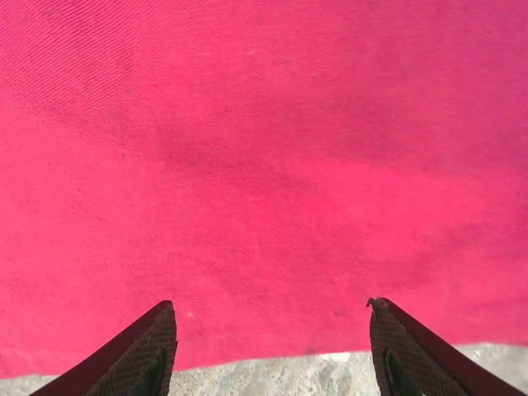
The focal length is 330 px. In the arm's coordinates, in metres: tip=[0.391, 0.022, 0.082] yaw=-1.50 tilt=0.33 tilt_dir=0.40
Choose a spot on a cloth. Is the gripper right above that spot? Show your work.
Cloth: at (265, 165)
Where the gripper would land: (287, 245)
Offset right in the image ≈ -0.011 m
Offset up in the image ≈ 0.042 m
Image right, in the arm's axes = (cos(yaw), sin(yaw)) = (cos(-1.50), sin(-1.50)) = (0.071, -0.997)
Image up, in the arm's axes = (-sin(yaw), cos(yaw)) = (0.997, 0.071)
Move = offset right × image right + offset up × image up = -0.011 × (0.071, -0.997) + 0.042 × (0.997, 0.071) = (0.041, 0.014) m
Goal = tip + move = (0.391, 0.022) + (0.041, 0.014) = (0.432, 0.036) m
Length of the move = √(0.041² + 0.014²) = 0.043 m
Lined up (within 0.02 m)? 0.043 ≥ 0.02, so no
